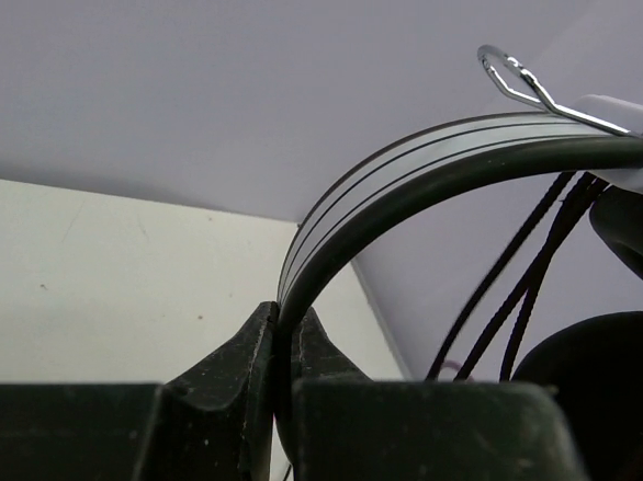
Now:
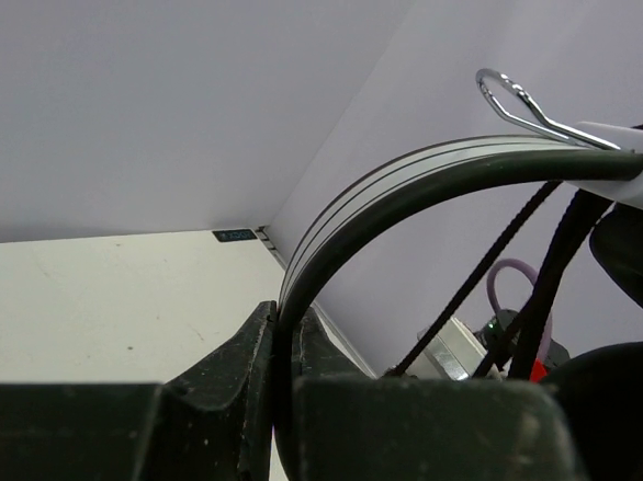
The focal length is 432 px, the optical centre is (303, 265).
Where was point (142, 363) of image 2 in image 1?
[208, 334]
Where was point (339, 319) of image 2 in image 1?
[401, 337]
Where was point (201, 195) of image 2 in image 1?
[295, 188]
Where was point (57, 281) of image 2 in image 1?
[152, 240]
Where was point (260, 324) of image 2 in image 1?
on the gripper
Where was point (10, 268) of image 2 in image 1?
[115, 221]
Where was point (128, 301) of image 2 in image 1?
[208, 274]
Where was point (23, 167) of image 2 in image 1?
[147, 133]
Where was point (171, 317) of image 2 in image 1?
[243, 297]
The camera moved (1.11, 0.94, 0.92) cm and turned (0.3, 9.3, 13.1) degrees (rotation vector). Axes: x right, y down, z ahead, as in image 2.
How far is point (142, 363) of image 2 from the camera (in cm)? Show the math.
Same point in image 1: (208, 334)
Lens distortion: small
Without the rotation = (208, 334) rotated by (-0.3, -9.3, -13.1) degrees = (151, 369)
Parallax in x = 151 − 142 = 9 px, too small to triangulate
Depth ≈ 59.0 cm
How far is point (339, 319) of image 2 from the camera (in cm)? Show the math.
Same point in image 1: (401, 337)
Lens distortion: small
Without the rotation = (401, 337) rotated by (-0.3, -9.3, -13.1) degrees = (343, 322)
Parallax in x = 343 − 339 = 4 px, too small to triangulate
Depth ≈ 93.9 cm
